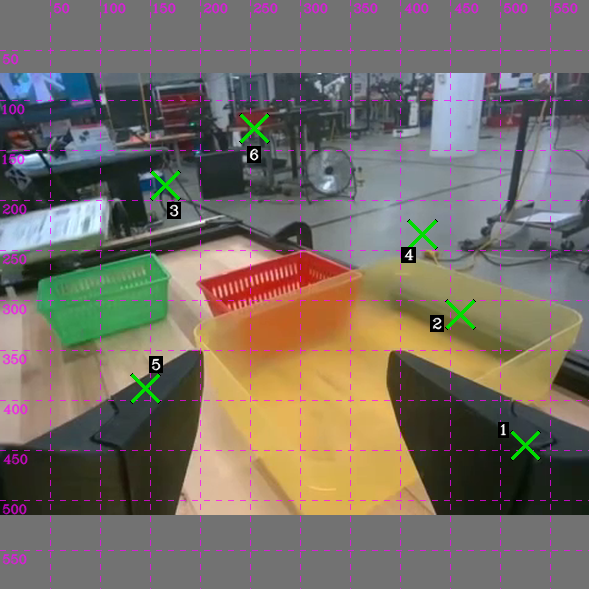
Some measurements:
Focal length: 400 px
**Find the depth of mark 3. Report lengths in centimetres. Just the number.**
481.0

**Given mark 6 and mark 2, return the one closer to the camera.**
mark 2

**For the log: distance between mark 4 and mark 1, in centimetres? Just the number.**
341.8

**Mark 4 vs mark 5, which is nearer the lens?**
mark 5

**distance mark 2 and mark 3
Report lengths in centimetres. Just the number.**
494.0

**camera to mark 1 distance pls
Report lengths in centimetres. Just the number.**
6.3

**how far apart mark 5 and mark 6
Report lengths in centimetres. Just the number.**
482.4

